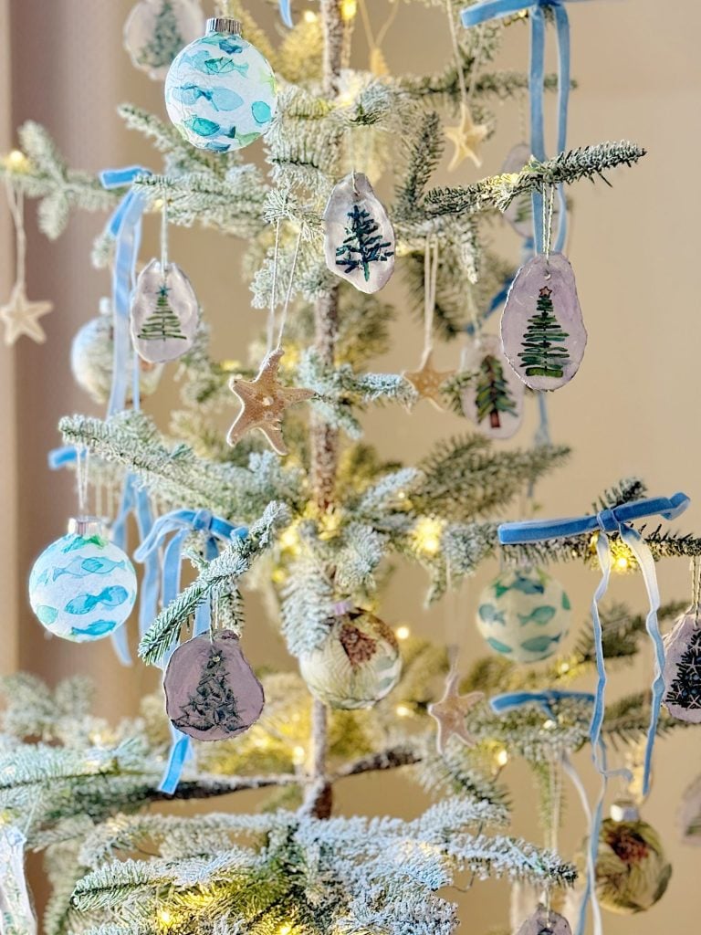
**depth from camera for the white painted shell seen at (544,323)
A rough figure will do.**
1.1 meters

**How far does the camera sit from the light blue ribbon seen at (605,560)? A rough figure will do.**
1.2 meters

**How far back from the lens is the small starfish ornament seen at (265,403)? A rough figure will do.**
1.1 meters

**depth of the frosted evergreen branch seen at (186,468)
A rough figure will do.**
1.2 meters

